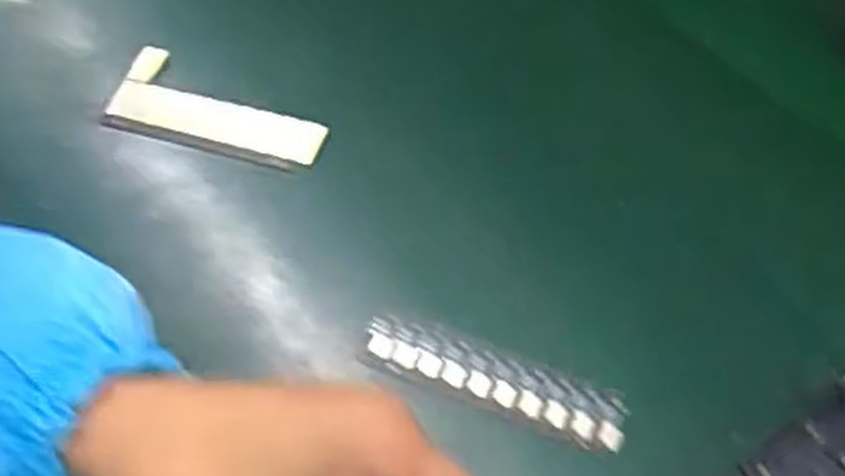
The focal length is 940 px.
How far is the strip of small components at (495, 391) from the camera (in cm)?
33.8
